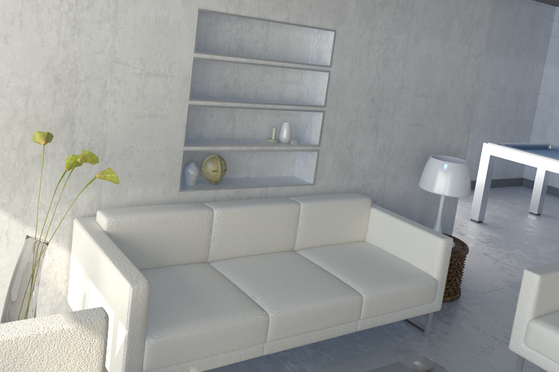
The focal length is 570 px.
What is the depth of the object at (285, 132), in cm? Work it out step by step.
Edges: (285, 121), (285, 143)
True size ≈ 13.7 cm
Size in pixels = 143 − 121 = 22 px
Distance from the camera = focal length × true size / size in pixels = 570 × 13.7 / 22 = 355.0 cm
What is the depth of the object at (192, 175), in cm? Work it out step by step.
Edges: (192, 161), (192, 186)
True size ≈ 13.9 cm
Size in pixels = 186 − 161 = 25 px
Distance from the camera = focal length × true size / size in pixels = 570 × 13.9 / 25 = 316.9 cm
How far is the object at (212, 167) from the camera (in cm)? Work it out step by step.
Edges: (213, 153), (213, 184)
True size ≈ 17.9 cm
Size in pixels = 184 − 153 = 31 px
Distance from the camera = focal length × true size / size in pixels = 570 × 17.9 / 31 = 329.1 cm
